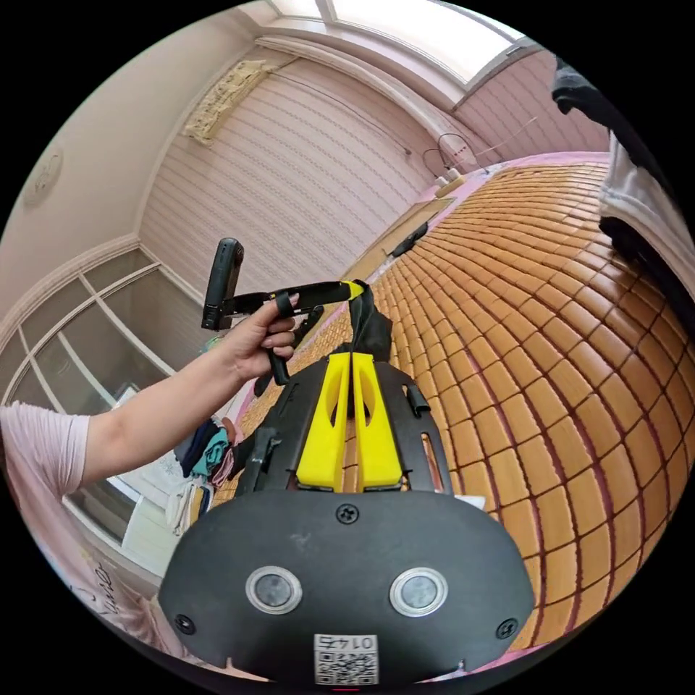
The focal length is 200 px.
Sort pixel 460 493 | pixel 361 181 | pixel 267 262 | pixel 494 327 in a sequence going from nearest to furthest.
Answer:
pixel 460 493
pixel 494 327
pixel 361 181
pixel 267 262

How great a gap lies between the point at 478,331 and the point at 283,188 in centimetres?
195.4

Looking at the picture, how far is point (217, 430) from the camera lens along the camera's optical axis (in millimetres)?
818

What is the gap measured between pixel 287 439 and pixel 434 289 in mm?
399

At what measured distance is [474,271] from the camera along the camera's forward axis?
30.0 centimetres

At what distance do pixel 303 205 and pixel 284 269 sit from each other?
0.653 metres

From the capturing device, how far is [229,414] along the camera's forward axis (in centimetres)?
157.6

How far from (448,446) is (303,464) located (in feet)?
0.561

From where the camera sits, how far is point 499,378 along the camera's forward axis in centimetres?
17.1

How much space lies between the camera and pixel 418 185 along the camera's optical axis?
1324 mm

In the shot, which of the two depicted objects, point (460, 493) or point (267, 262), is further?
point (267, 262)

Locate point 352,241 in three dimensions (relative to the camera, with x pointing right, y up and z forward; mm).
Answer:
(29, 1025, 1690)

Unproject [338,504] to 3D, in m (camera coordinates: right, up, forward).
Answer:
(-0.003, -0.040, 0.045)

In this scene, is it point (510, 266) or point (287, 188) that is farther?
point (287, 188)

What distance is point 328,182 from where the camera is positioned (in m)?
1.355

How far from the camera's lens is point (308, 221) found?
157.7 cm

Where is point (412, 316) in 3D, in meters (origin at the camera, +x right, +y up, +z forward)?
(0.125, 0.076, 0.390)

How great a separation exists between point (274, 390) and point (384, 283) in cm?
76.6

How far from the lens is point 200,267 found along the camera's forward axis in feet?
5.827

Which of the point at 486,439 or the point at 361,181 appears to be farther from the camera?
the point at 361,181

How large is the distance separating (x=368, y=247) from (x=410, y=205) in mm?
538

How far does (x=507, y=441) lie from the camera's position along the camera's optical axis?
13.2 cm

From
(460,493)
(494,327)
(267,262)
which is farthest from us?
(267,262)
